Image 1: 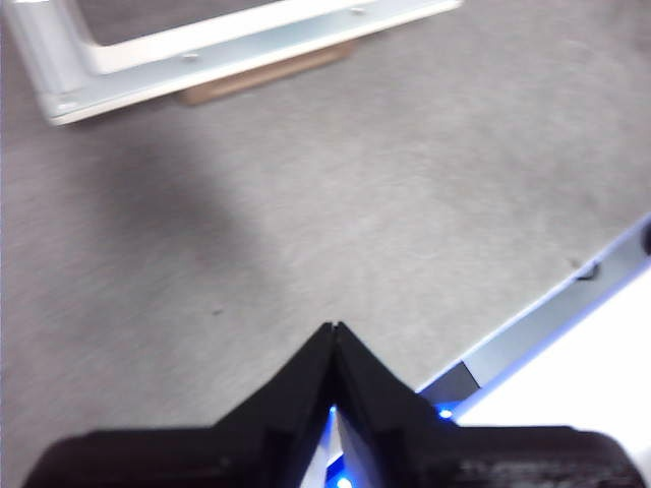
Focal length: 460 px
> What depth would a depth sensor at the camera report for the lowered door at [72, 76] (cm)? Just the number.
26.3
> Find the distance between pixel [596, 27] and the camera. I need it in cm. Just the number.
43.2
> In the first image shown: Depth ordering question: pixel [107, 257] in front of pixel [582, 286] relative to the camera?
Yes.
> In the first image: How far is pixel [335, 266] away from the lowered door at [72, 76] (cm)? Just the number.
19.1
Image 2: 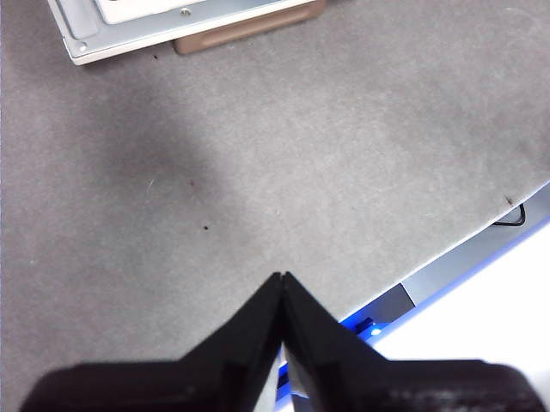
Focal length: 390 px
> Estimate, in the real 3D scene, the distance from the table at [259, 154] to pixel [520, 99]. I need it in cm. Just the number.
26.4
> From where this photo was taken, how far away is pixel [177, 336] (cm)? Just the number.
26.9
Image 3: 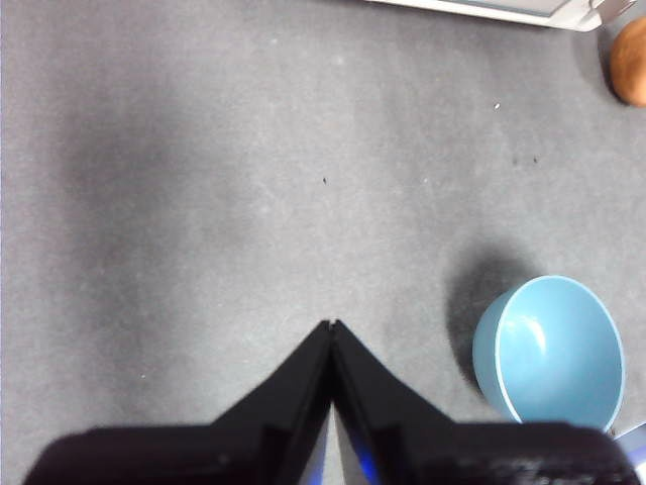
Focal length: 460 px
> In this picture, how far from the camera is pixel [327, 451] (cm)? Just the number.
30.5
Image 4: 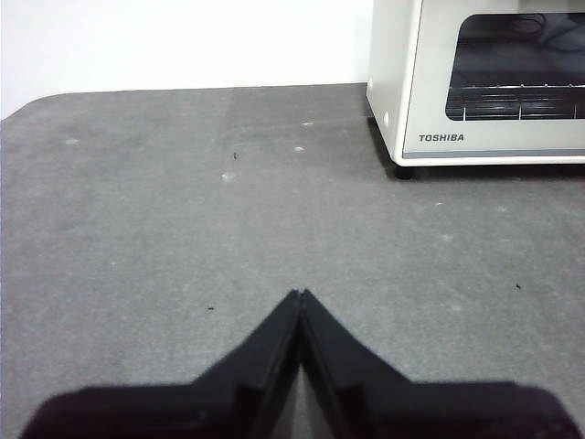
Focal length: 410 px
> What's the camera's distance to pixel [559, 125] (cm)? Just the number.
37.6
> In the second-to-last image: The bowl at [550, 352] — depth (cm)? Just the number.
37.0
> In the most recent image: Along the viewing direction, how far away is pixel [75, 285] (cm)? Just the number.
29.9
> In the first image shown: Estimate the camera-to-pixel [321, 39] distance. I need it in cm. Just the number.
31.0
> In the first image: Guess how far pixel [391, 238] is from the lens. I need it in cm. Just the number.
32.5
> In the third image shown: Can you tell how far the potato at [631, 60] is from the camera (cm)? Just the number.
45.8
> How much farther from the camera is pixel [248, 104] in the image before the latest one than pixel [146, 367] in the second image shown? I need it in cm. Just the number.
27.8
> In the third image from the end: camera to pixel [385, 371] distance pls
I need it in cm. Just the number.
5.5
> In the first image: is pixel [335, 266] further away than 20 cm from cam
Yes.
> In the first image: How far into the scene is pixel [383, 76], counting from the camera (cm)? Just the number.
36.5
